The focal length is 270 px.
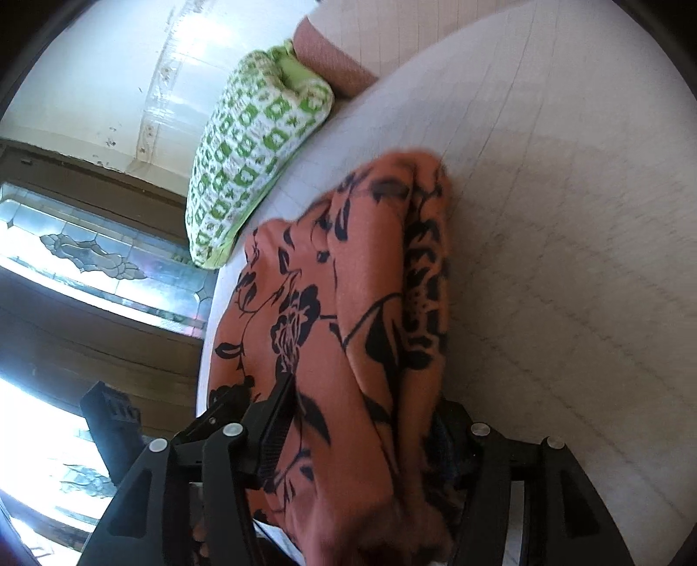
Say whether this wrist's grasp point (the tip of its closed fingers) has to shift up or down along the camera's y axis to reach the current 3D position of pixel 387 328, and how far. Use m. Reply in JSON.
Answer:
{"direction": "up", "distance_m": 0.029}

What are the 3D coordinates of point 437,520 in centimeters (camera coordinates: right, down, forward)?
(3.1, 8.0, 7.2)

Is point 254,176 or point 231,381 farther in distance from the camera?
point 254,176

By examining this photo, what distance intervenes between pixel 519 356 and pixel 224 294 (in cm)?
59.0

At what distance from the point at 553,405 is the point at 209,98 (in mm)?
1094

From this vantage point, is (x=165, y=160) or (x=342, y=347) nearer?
(x=342, y=347)

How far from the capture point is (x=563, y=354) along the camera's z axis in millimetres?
89

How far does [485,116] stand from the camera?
15.1cm

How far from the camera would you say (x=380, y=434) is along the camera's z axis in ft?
0.259

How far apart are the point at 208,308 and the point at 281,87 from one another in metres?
0.908

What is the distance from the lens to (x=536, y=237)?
0.111 m

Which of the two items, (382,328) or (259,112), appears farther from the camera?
(259,112)

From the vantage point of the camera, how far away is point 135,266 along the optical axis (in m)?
0.799

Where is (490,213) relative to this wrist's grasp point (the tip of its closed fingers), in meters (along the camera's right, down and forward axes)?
(0.080, -0.091, 0.007)

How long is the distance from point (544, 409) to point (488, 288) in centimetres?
6.8

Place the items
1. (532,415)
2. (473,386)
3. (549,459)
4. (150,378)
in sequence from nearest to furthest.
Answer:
1. (549,459)
2. (532,415)
3. (473,386)
4. (150,378)

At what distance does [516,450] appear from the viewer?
66 mm

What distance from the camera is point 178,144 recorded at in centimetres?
78.1

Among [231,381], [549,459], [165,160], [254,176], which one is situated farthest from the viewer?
[165,160]

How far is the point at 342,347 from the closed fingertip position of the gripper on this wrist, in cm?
4.2

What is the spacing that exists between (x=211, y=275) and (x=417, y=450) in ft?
3.807

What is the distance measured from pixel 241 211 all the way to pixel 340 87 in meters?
0.329

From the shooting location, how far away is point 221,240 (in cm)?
54.3

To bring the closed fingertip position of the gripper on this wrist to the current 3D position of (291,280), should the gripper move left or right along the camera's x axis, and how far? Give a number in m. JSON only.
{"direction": "left", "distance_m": 0.042}

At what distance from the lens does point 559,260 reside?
100 mm

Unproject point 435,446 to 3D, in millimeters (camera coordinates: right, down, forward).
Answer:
(30, 51, 85)

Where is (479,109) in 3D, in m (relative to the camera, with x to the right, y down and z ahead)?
(0.104, -0.161, 0.157)
